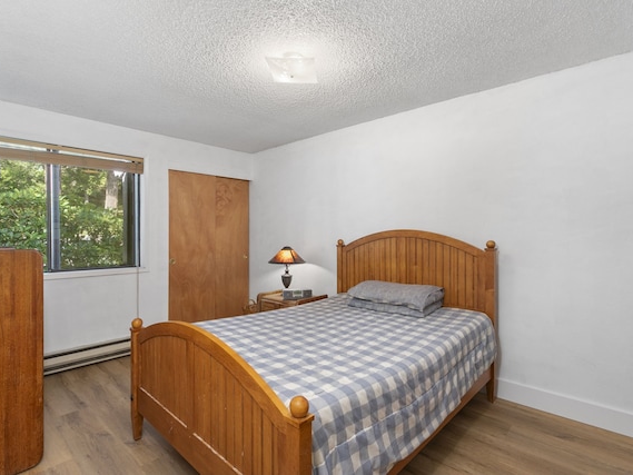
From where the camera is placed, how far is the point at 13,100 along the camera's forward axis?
2686 mm

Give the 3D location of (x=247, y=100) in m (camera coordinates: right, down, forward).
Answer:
(-0.57, -1.12, 2.75)

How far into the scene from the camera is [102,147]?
3254mm

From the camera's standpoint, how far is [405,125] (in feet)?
10.1

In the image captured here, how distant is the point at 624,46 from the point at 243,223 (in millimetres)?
3854

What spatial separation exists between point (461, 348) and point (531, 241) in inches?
39.6

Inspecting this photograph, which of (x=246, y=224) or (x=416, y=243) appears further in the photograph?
(x=246, y=224)

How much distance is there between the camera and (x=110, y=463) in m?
1.77

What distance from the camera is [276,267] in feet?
13.9

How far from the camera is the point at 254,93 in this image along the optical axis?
262 centimetres

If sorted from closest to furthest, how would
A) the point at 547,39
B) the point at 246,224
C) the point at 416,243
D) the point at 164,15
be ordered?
the point at 164,15 → the point at 547,39 → the point at 416,243 → the point at 246,224

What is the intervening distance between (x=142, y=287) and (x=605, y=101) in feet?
13.6

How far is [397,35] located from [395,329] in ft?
5.60

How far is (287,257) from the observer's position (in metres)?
3.49

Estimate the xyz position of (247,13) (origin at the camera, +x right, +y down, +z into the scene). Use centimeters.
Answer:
(-34, -111, 167)

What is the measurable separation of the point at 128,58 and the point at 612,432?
12.3 ft

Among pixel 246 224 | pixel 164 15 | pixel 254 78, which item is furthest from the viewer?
pixel 246 224

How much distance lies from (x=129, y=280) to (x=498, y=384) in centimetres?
349

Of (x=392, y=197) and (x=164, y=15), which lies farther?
(x=392, y=197)

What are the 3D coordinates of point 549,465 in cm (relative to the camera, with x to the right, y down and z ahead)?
(122, 120, 184)

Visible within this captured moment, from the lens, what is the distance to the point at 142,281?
3562 mm

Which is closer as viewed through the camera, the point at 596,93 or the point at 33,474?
the point at 33,474

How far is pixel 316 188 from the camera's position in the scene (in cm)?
381
